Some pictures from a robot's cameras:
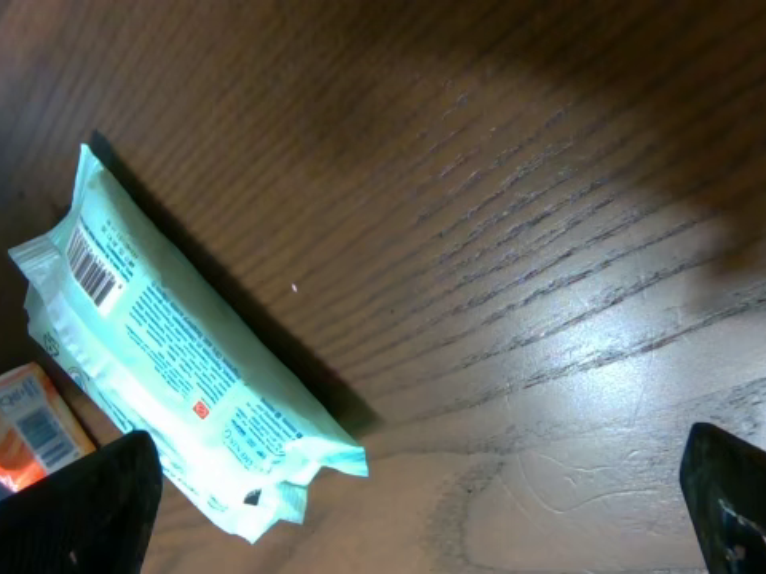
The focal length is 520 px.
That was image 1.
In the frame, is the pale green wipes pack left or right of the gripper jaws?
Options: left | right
left

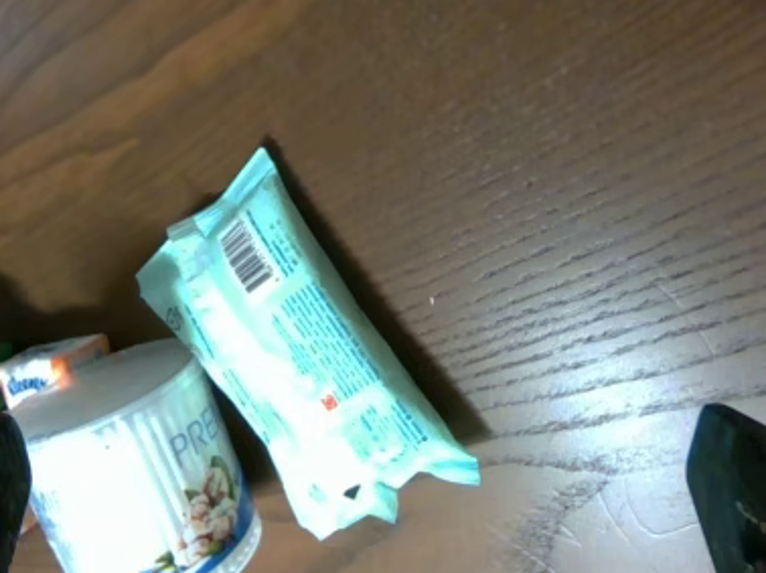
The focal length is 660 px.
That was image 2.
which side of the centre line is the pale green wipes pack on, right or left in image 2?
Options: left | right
left

